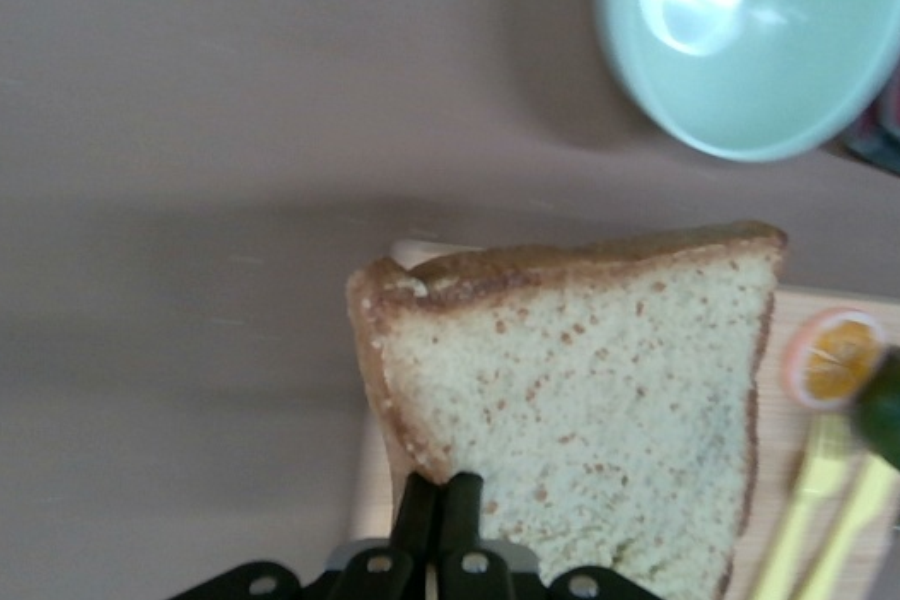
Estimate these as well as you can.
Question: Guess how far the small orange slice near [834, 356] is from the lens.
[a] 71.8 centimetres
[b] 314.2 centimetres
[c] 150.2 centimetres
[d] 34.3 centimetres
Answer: d

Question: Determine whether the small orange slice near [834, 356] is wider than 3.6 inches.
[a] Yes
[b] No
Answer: b

